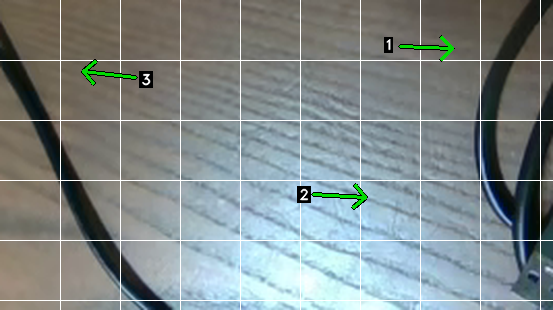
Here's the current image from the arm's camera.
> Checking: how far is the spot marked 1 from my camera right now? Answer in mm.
186 mm
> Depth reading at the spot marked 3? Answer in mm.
225 mm
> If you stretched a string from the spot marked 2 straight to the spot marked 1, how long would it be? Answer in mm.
47 mm
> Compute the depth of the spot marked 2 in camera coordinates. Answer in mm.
201 mm
